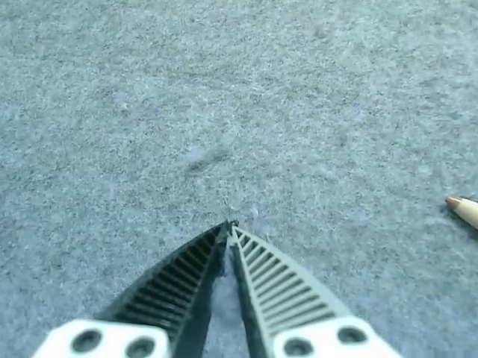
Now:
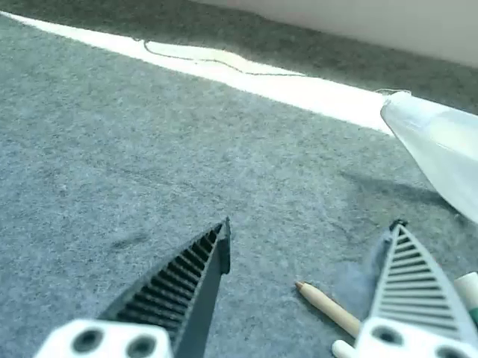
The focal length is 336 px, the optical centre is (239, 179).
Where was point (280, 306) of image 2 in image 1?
[424, 231]
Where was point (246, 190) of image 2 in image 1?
[355, 74]
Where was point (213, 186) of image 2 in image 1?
[306, 76]
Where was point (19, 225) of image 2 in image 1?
[87, 155]
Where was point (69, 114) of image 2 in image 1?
[117, 16]
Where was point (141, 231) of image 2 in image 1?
[220, 148]
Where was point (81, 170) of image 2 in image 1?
[140, 82]
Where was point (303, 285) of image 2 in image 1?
[461, 201]
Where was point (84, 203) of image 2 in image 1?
[149, 121]
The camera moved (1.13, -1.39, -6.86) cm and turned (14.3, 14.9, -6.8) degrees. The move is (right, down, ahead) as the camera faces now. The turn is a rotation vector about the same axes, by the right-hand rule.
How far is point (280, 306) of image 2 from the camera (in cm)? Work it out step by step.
Same point in image 1: (424, 231)
Lens distortion: small
With the camera's turn undone = (424, 231) rotated by (-14.3, -14.9, 6.8) degrees = (320, 329)
Parallax in x = 320 − 280 = 40 px
Pixels from centre = 320 − 239 = 81 px
Depth = (focal length × move right − pixels from centre × move ahead) / parallax = (336 × 1.13 − 81 × (-6.86)) / 40 = (379.68 − (-555.66)) / 40 = 935.34 / 40 = 23.4 cm
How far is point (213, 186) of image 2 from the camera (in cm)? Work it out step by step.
Same point in image 1: (306, 76)
Lens distortion: small
With the camera's turn undone = (306, 76) rotated by (-14.3, -14.9, 6.8) degrees = (223, 167)
Parallax in y = 167 − 186 = -19 px
Pixels from centre = 167 − 179 = -12 px
Depth = (focal length × move down − pixels from centre × move ahead) / parallax = (336 × (-1.39) − (-12) × (-6.86)) / (-19) = (-467.04 − 82.32) / (-19) = -549.36 / (-19) = 28.9 cm
